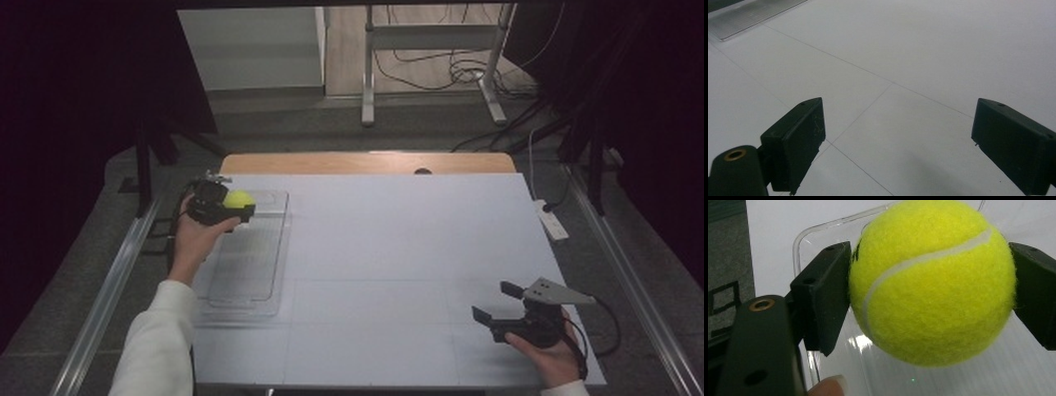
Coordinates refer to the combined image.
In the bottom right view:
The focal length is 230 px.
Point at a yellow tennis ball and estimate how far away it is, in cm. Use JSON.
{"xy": [932, 277], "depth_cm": 7.6}
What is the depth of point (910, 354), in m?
0.086
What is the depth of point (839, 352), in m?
0.167
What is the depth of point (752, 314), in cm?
6.9
